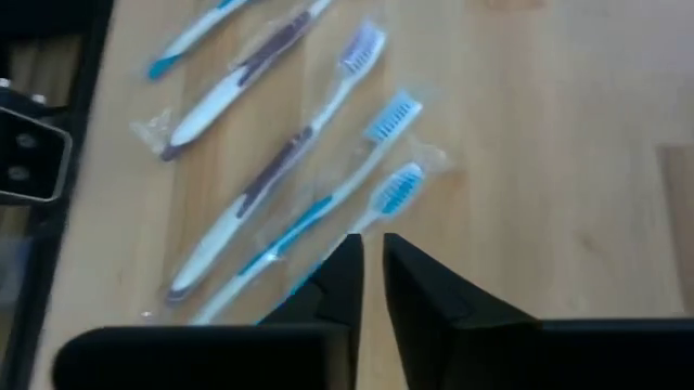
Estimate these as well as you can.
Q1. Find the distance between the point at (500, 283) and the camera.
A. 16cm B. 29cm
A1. A

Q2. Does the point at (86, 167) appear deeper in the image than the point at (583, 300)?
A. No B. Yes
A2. B

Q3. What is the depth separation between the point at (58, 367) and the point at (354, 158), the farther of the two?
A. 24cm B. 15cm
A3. B

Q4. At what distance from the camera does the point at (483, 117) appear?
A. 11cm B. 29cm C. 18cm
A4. C

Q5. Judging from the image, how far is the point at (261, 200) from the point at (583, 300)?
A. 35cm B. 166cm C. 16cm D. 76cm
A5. C

